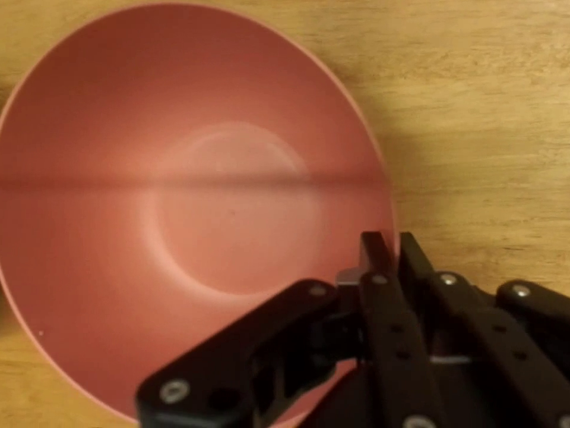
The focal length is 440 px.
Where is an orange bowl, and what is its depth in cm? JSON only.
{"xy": [189, 189], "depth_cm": 21.8}
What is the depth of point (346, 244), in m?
0.196
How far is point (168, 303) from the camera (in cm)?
21.4
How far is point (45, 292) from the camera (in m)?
0.181
